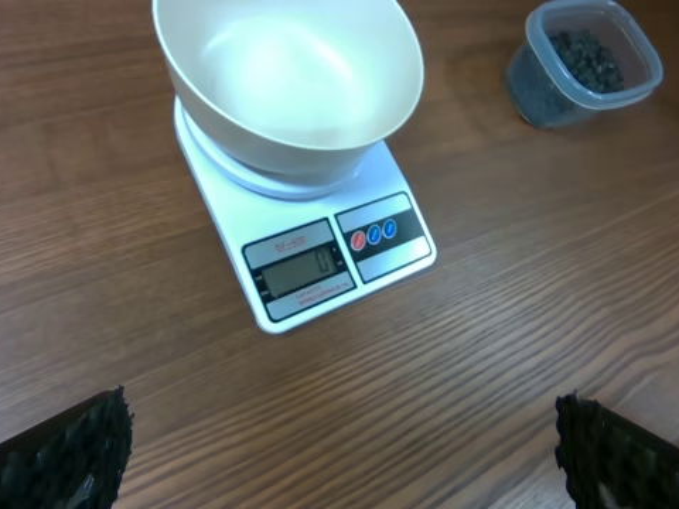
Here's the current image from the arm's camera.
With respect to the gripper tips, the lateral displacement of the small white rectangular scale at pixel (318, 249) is 2.4 cm to the left.
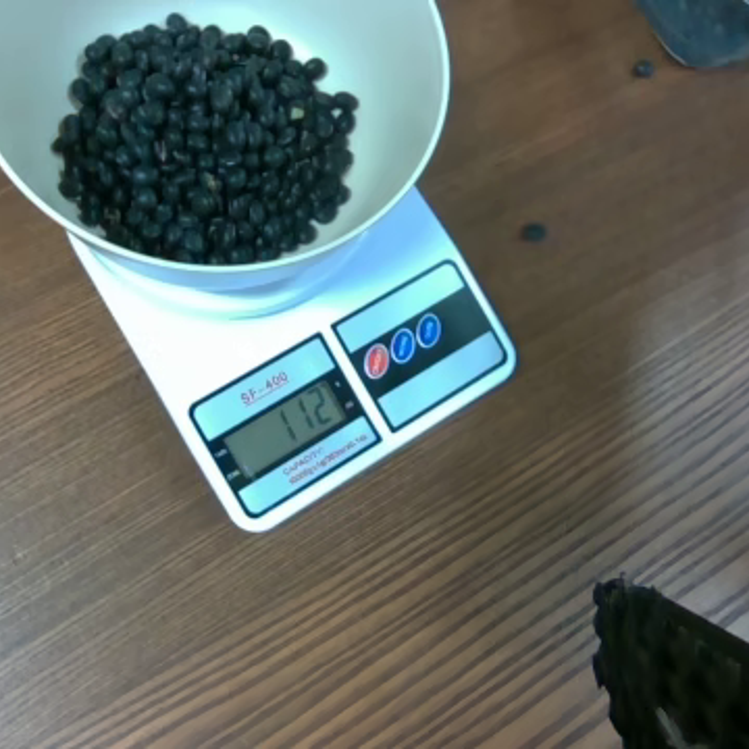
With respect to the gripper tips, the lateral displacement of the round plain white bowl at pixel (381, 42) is 3.5 cm to the right.
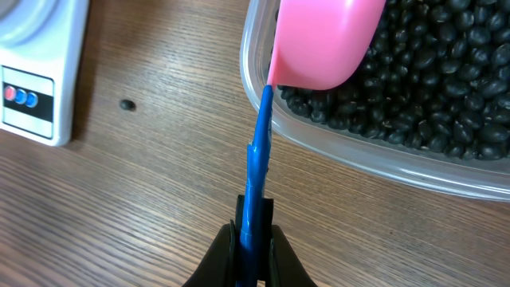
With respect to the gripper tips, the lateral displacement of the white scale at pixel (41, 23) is 17.5 cm to the left.
